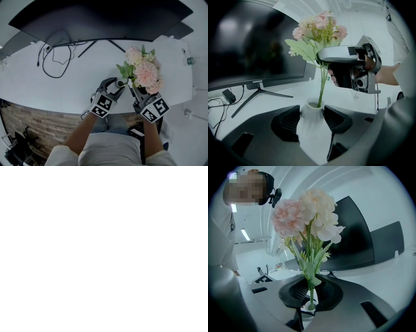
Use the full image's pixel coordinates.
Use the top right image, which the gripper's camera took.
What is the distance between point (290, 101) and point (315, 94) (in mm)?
187

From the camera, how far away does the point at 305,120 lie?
0.270 ft

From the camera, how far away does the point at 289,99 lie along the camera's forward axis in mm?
253

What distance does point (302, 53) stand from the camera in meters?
0.09

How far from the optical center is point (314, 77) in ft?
2.59

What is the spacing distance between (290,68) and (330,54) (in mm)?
261

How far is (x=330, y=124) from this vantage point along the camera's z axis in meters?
0.07

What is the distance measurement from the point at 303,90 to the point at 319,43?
13.80 inches

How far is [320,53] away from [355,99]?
102.9 cm

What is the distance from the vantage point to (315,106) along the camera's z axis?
0.10 m

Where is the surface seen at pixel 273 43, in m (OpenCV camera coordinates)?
(-0.168, -0.171, 0.145)

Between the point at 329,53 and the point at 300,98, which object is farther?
the point at 300,98

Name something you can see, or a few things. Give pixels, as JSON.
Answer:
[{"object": "blooms", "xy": [318, 24]}, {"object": "stem", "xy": [322, 87]}, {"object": "vase", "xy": [312, 130]}]

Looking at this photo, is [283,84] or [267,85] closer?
[267,85]

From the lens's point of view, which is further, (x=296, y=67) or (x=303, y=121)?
(x=296, y=67)

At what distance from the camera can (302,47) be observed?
3.20 inches

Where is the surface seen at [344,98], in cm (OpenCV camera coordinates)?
(28.2, 13.6, 37.4)

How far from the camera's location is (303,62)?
345mm
